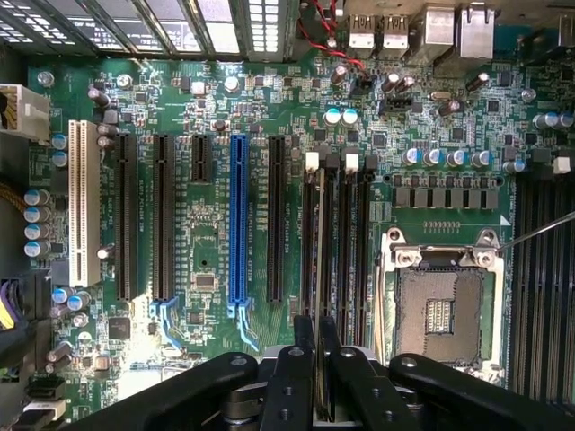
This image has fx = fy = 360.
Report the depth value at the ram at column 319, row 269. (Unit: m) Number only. 0.195
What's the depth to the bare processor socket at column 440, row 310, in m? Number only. 0.204
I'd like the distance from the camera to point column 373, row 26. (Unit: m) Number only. 0.181
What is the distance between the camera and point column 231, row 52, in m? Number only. 0.186
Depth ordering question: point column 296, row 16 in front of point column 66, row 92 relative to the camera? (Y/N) Y
